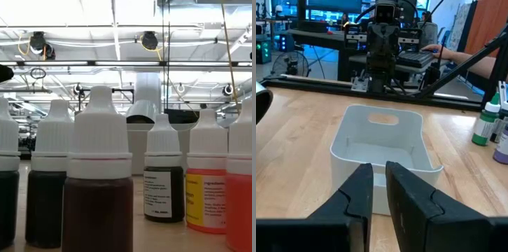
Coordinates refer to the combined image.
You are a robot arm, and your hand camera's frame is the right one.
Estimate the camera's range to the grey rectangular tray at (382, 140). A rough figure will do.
46 cm, roughly.

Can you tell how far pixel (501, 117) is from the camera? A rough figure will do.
It's about 54 cm away.

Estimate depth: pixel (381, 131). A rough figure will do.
About 45 cm.

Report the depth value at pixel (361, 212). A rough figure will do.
It's 6 cm away.

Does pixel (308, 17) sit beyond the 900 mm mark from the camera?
Yes.

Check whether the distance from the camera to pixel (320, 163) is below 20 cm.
No.

